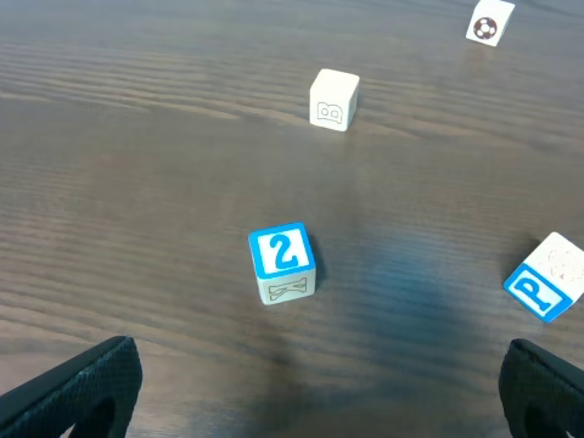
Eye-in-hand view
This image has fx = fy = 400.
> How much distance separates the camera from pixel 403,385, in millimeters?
192 millimeters from the camera.
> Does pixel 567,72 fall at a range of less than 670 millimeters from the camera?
yes
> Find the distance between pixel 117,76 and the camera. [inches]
Pixel 117,76 sits about 13.6 inches away.
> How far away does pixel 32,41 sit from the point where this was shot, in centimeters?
Somewhere near 38.0 centimeters.
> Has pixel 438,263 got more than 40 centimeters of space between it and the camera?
no
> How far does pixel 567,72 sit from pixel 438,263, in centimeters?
That's roughly 25.1 centimeters.
